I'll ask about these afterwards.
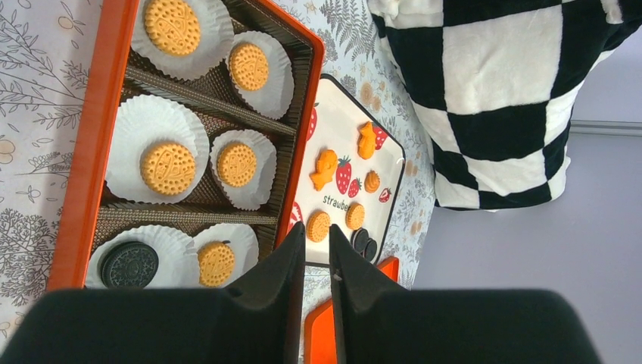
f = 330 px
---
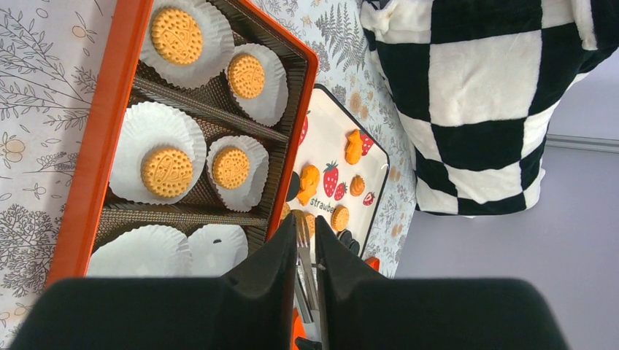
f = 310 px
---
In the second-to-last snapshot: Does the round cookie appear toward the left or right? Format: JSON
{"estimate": "left"}
